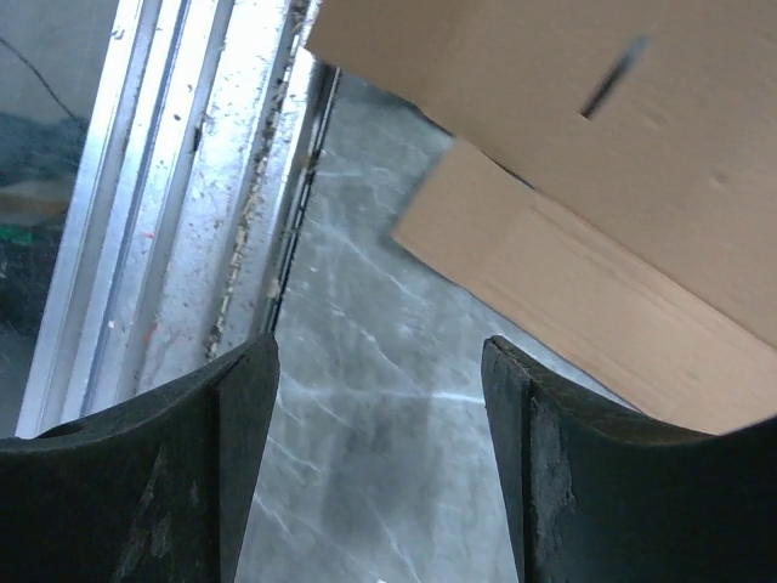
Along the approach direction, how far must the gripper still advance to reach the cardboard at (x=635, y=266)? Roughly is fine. About 0.04 meters.
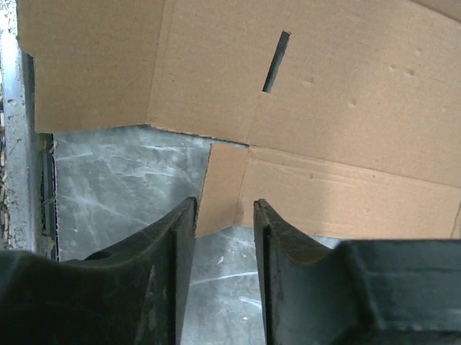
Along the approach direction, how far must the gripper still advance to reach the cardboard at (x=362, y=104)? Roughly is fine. About 0.05 meters.
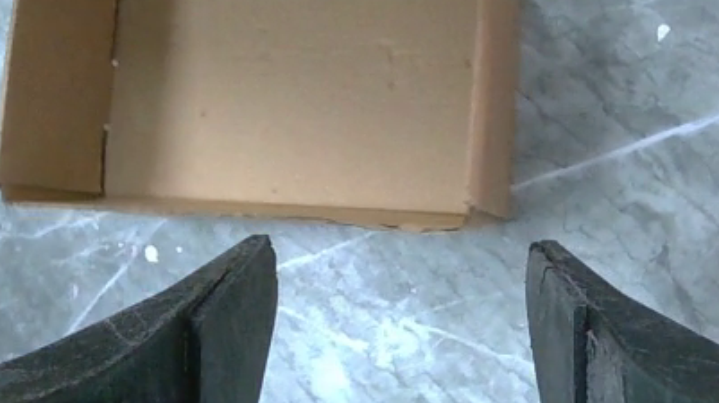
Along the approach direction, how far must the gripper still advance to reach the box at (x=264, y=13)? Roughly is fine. About 0.15 meters.
